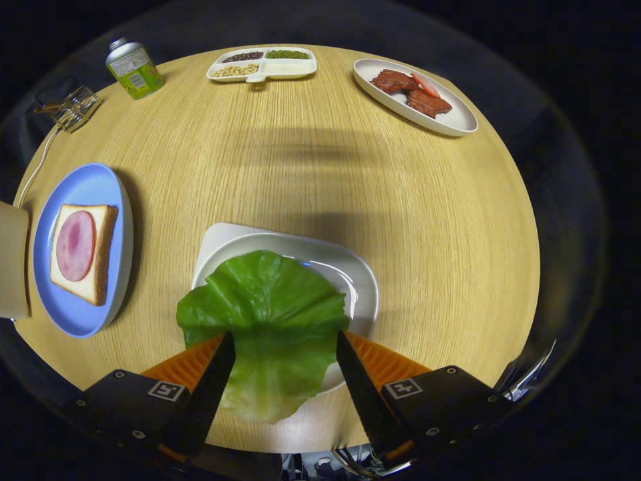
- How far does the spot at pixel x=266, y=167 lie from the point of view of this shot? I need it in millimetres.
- 179 millimetres
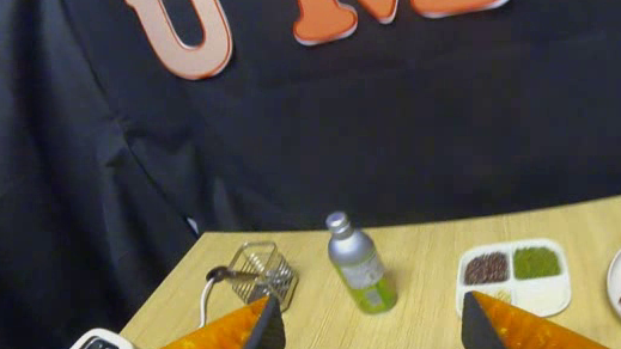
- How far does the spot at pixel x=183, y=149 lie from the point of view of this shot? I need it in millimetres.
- 1131 millimetres
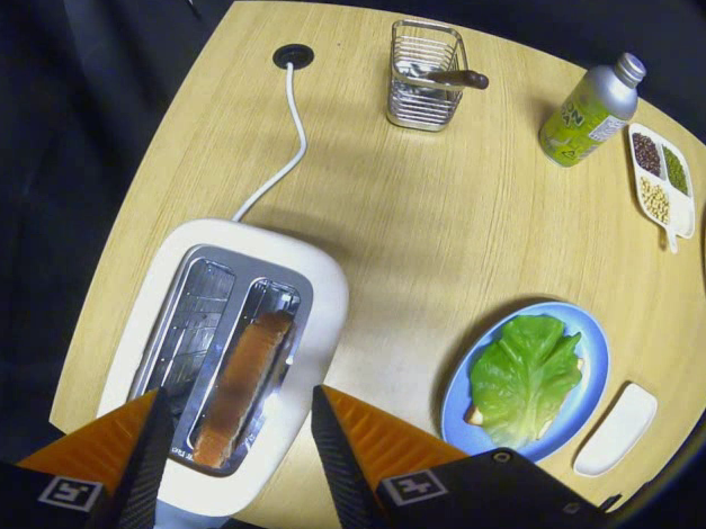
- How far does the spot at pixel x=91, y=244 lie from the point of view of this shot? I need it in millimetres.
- 642 millimetres
